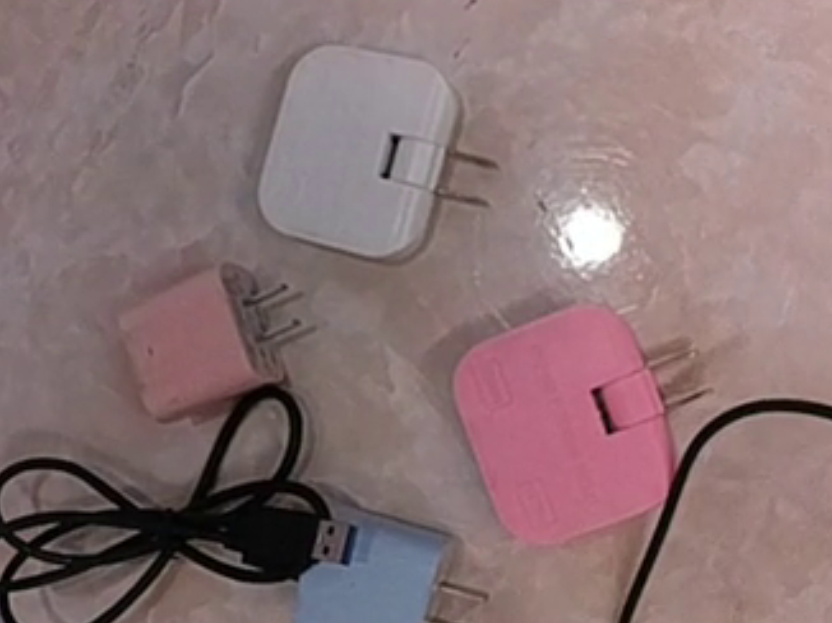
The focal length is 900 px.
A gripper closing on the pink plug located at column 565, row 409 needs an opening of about 5.9 cm.
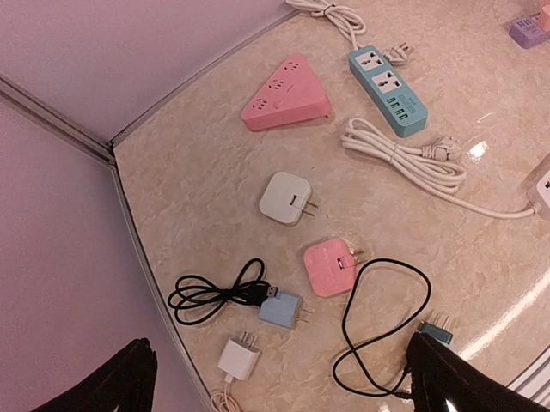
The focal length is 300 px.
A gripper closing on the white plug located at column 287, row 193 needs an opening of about 5.8 cm.
